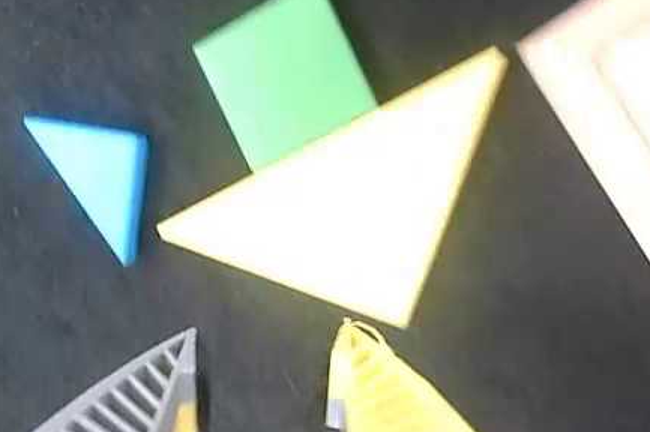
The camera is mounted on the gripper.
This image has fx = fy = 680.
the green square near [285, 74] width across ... 3.4cm.
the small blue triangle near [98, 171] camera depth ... 18.3cm.
